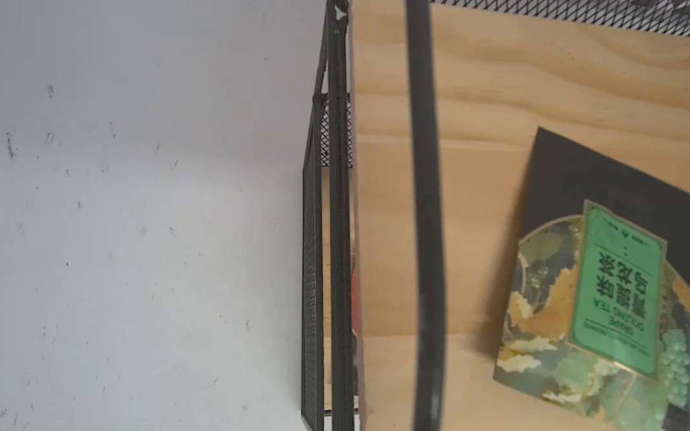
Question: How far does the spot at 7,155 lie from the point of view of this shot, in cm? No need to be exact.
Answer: 28 centimetres

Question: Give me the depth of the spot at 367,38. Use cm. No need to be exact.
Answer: 18 centimetres

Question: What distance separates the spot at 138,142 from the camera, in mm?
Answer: 295 millimetres

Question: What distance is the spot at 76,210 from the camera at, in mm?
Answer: 278 millimetres

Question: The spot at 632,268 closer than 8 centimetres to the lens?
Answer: No

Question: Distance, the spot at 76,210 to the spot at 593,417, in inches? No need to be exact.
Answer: 12 inches

